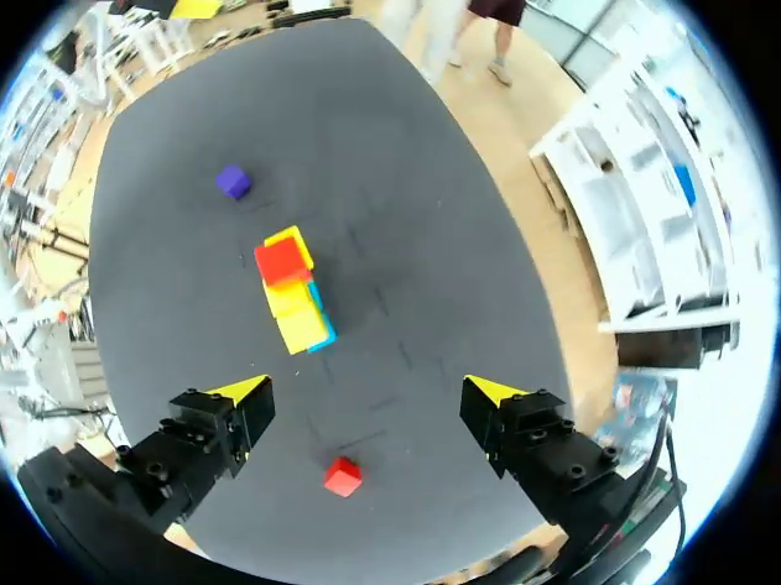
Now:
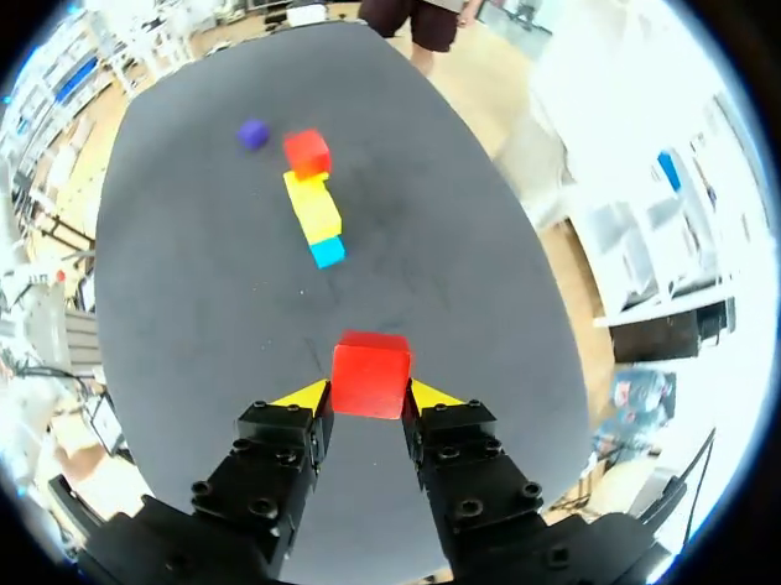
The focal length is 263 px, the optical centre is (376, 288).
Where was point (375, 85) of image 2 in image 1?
[373, 106]
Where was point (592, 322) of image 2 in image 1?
[596, 327]
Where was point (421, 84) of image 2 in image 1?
[426, 101]
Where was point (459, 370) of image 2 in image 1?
[449, 435]
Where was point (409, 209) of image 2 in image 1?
[407, 276]
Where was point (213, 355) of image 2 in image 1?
hidden
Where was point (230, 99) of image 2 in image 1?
[210, 128]
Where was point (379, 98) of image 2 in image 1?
[377, 124]
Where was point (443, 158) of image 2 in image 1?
[449, 206]
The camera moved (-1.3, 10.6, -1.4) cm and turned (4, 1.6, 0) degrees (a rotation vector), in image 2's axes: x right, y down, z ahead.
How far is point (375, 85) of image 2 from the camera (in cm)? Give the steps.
In image 1: (373, 106)
Lens distortion: too large to triangulate
Depth ≈ 36.2 cm
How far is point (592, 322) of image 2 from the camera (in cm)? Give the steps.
In image 1: (596, 327)
Lens distortion: too large to triangulate
Depth ≈ 114.7 cm
